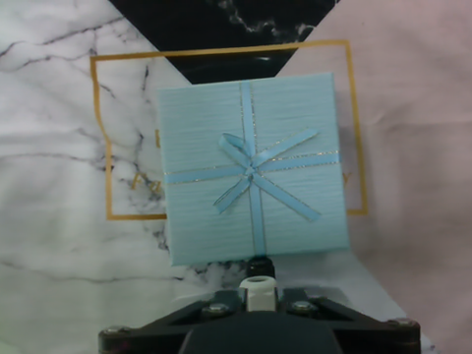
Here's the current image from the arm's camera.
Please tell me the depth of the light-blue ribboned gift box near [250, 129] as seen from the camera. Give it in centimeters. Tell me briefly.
Approximately 37.5cm.
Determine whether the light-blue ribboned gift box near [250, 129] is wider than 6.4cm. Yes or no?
Yes.
